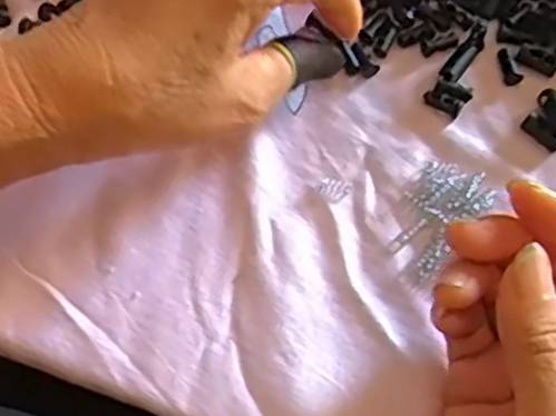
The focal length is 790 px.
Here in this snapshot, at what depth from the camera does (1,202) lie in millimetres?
338

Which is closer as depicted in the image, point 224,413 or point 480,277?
point 480,277

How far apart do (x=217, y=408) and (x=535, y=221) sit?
5.38 inches

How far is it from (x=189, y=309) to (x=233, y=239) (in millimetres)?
33

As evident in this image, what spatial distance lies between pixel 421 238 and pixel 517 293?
3.14 inches

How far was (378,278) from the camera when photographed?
312mm

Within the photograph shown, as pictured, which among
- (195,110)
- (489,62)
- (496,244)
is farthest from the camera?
(489,62)

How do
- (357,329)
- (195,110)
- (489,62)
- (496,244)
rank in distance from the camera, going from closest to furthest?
1. (496,244)
2. (195,110)
3. (357,329)
4. (489,62)

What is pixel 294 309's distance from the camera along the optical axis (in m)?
0.308

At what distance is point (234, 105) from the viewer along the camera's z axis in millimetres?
287

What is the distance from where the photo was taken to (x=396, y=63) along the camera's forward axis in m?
0.348

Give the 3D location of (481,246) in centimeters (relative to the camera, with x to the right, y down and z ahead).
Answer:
(6.5, 1.2, 25.1)

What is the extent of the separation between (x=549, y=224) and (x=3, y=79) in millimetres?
185

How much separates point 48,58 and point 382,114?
0.143 m

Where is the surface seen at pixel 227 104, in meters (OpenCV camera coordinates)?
(-0.018, -0.038, 0.285)

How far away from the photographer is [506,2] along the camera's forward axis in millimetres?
350

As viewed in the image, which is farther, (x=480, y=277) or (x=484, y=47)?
(x=484, y=47)

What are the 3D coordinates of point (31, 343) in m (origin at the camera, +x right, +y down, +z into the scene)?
(-0.097, 0.054, 0.314)

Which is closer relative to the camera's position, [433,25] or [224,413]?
[224,413]

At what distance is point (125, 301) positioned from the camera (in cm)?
31.6

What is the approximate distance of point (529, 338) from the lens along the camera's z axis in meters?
0.234

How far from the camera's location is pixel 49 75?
263mm

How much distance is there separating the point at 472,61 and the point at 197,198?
135mm
